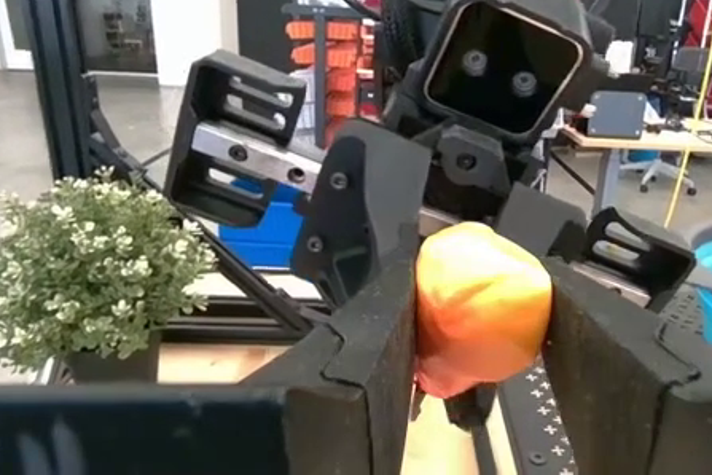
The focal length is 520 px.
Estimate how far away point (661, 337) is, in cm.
6.9
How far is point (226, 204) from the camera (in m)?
0.187
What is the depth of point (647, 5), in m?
4.542
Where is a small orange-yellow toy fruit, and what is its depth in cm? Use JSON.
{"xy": [481, 278], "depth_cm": 8.7}
